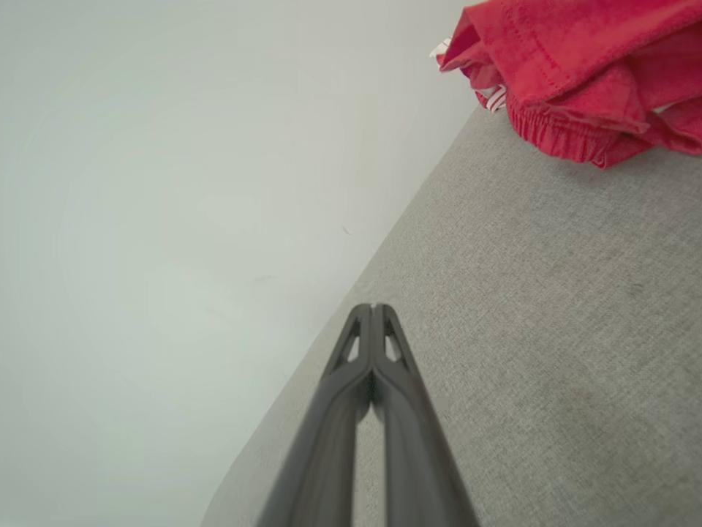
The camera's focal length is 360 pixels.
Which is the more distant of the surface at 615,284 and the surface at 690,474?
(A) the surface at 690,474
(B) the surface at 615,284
B
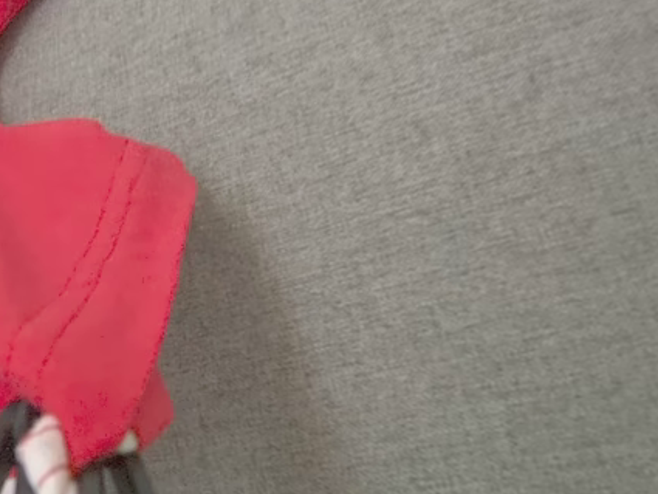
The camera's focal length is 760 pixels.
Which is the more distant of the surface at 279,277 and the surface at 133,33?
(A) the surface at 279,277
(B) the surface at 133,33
B
